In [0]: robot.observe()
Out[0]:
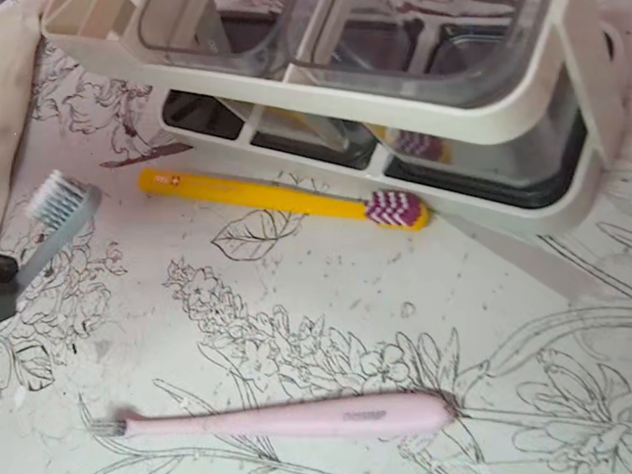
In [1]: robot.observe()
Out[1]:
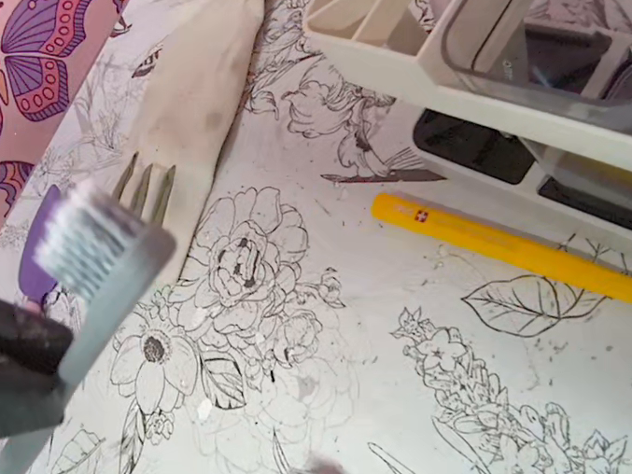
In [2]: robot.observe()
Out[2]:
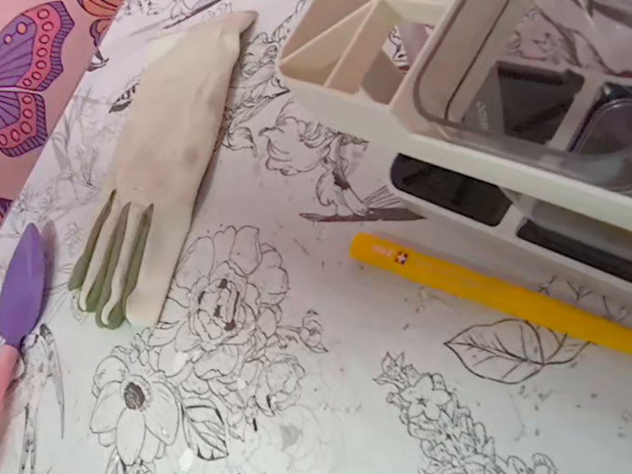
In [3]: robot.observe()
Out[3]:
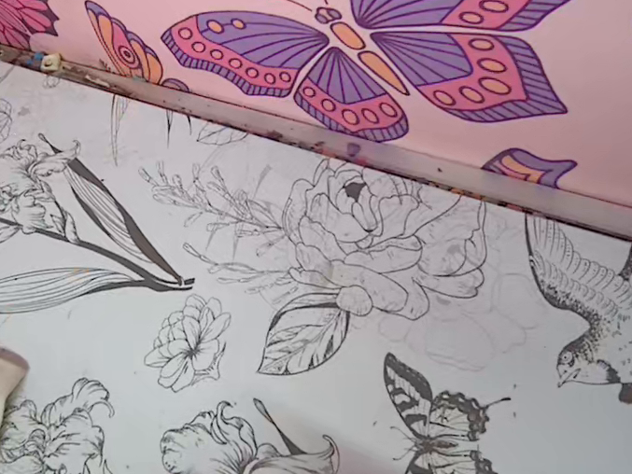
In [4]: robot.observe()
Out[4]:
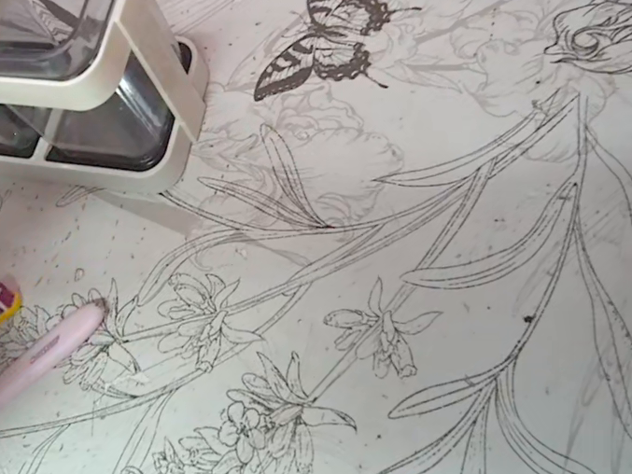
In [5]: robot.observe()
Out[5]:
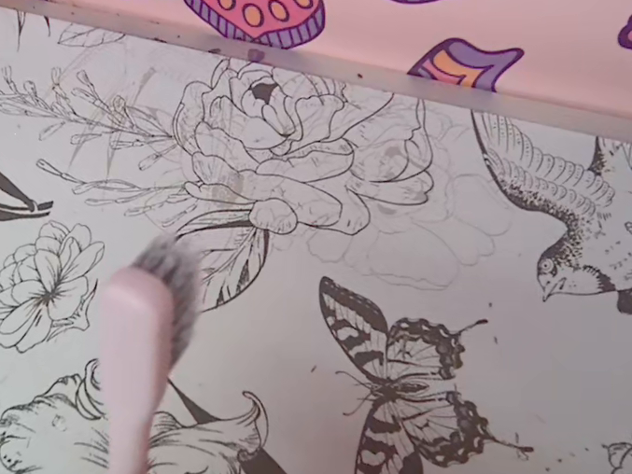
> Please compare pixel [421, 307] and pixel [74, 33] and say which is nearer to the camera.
pixel [421, 307]
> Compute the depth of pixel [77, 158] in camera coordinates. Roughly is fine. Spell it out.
thirty-two centimetres
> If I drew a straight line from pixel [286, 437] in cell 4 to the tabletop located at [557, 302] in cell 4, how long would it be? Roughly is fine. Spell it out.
twelve centimetres
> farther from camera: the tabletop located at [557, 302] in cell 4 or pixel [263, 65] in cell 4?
pixel [263, 65] in cell 4
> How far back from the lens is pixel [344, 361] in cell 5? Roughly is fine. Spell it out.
twenty-seven centimetres
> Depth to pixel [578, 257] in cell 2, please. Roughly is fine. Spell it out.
twenty-eight centimetres
